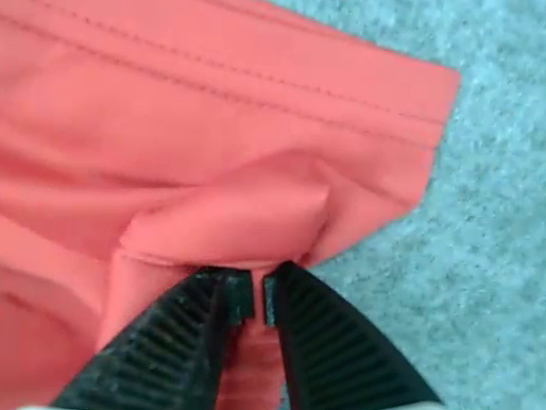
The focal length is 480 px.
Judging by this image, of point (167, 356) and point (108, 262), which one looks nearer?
point (167, 356)

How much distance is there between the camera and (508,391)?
0.463ft

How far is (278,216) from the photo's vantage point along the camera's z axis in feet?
0.372

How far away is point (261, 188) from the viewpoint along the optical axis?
0.113 meters

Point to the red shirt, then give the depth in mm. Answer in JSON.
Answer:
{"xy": [234, 220], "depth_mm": 113}

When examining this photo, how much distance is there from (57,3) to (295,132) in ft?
0.192

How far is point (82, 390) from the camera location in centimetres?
8.4

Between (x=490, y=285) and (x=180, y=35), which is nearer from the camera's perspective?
(x=180, y=35)

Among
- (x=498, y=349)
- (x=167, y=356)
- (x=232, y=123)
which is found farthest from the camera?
(x=498, y=349)

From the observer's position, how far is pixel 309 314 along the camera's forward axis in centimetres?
10.5

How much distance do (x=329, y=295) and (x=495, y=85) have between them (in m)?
0.063

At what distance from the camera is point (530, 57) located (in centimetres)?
11.4

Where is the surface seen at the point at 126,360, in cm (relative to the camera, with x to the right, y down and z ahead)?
(-2.8, 2.9, 9.1)

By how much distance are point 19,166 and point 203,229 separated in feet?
0.149

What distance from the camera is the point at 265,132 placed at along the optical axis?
115 mm

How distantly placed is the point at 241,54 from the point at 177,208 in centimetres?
3.9

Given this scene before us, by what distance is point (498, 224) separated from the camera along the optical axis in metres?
0.126

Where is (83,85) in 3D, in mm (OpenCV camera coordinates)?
(-42, -27, 108)
